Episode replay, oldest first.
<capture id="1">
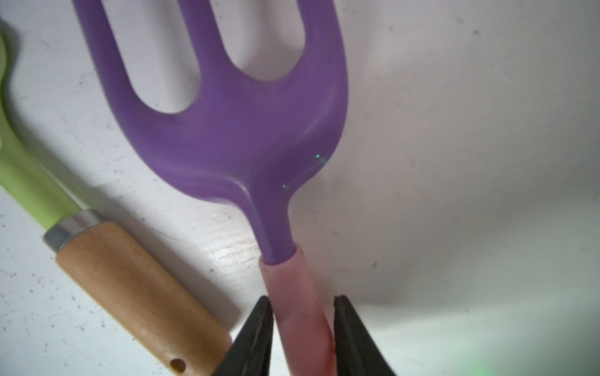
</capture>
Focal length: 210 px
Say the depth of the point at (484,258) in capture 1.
Around 9.3 centimeters.
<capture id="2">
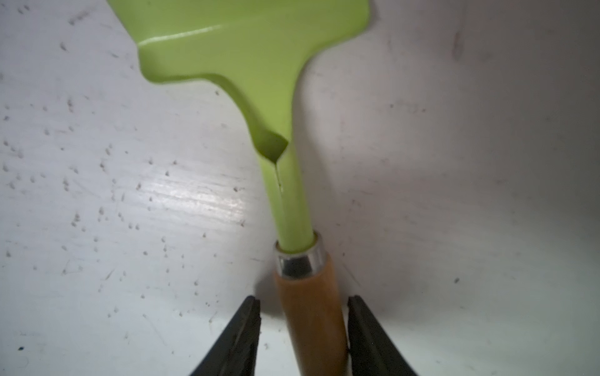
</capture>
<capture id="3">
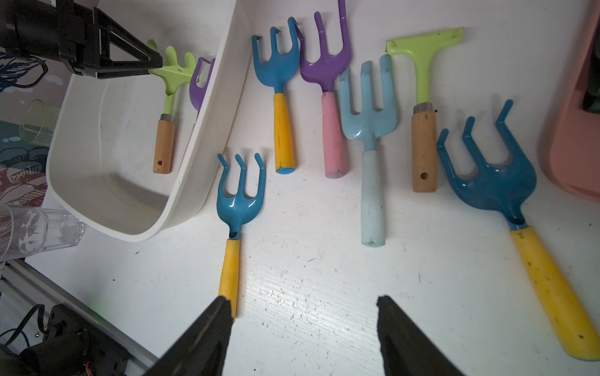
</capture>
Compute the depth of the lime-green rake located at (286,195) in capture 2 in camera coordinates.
Around 6.8 centimeters.
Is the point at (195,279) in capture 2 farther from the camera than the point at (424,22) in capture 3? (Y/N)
N.
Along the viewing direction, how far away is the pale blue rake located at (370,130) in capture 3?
Around 25.0 centimeters.
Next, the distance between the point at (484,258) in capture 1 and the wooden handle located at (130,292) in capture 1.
Around 15.3 centimeters.
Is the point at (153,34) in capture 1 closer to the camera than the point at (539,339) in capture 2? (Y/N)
Y.
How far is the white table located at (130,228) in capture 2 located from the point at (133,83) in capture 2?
Around 5.4 centimeters.
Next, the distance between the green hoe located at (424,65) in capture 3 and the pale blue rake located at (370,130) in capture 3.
Around 8.2 centimeters.
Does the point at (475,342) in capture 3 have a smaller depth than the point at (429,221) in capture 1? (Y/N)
N.
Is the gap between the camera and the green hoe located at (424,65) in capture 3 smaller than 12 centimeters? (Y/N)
N.
